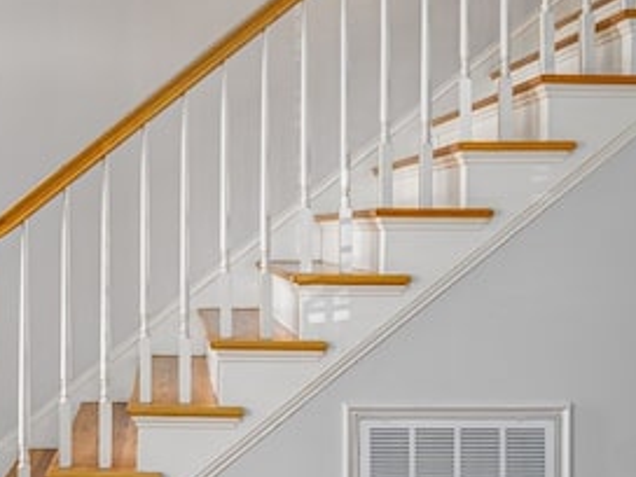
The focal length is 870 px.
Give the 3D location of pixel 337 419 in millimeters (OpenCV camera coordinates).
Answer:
(47, 522, 2567)

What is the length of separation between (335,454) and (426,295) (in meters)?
0.53

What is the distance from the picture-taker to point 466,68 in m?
2.64

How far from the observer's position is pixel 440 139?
330 cm

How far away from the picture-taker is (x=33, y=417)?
10.9 feet

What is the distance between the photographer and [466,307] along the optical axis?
263 centimetres

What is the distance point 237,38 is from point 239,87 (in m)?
1.09

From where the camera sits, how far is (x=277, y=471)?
99.8 inches

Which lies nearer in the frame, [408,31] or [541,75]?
[541,75]

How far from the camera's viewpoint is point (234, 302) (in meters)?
3.56

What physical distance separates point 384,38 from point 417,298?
2.47ft

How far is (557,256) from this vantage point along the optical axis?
2664 millimetres

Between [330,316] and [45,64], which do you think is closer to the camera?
[330,316]

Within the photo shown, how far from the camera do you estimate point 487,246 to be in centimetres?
262

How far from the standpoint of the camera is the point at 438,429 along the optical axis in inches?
103

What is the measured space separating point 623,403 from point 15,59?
251cm

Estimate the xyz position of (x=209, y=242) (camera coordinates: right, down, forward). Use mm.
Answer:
(-447, 15, 3516)

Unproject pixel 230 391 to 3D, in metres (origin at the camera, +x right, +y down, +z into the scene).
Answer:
(-0.26, 0.44, 2.50)

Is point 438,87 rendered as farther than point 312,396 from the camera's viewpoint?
Yes

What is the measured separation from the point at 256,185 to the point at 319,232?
324 mm

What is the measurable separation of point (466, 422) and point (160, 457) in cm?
89
